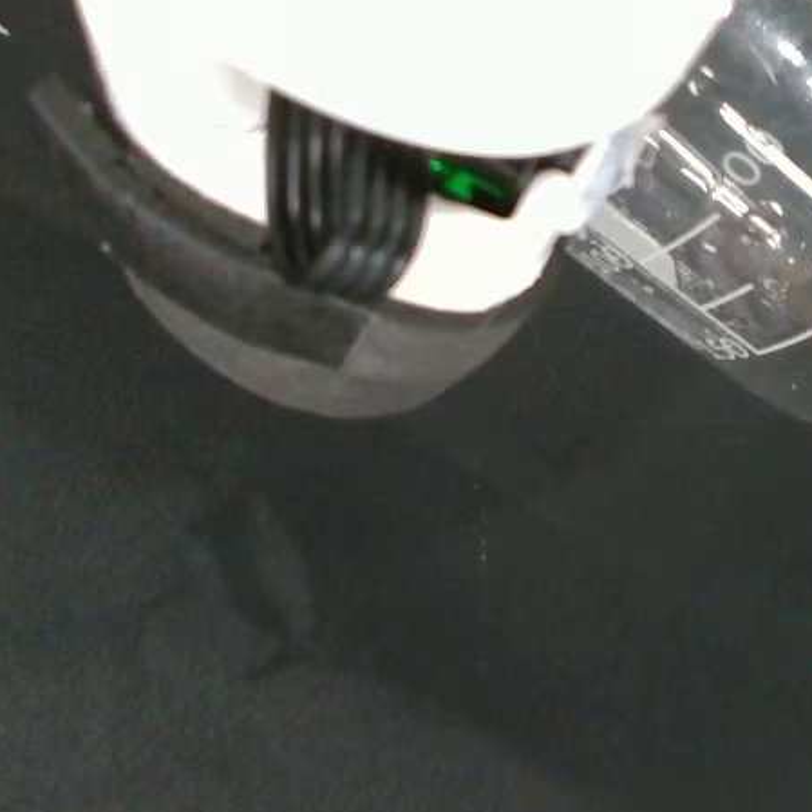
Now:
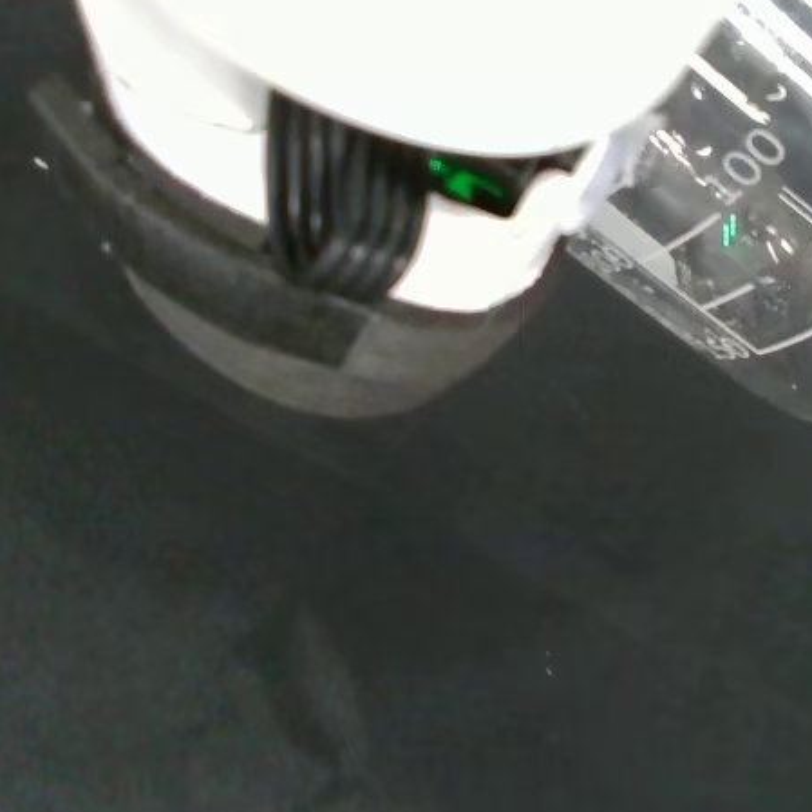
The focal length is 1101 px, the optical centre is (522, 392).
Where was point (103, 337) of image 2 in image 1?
[63, 217]
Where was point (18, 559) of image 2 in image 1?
out of view
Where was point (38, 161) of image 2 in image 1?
out of view
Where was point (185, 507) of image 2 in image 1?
[144, 392]
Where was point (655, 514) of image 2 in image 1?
[586, 415]
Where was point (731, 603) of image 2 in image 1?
[645, 497]
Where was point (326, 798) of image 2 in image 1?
[273, 666]
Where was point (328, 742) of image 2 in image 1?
[277, 616]
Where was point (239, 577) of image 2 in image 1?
[196, 462]
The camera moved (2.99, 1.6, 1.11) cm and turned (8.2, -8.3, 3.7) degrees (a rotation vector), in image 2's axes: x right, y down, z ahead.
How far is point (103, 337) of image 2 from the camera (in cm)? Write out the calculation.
Same point in image 1: (63, 217)
Lens distortion: small
With the camera's turn undone = (63, 217) rotated by (-8.2, 8.3, -3.7) degrees = (240, 404)
Disparity in x = 240 - 103 = 137 px
Pixels from centre = 240 - 522 = -282 px
Depth = (focal length * move right - pixels from centre * move ahead) / disparity = (1101 * 2.99 - (-282) * 1.11) / 137 = (3291.99 - (-313.02)) / 137 = 3605.01 / 137 = 26.3 cm
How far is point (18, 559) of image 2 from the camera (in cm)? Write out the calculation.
Same point in image 1: out of view, so can't triangulate
Depth by eye ≈ 25.1 cm
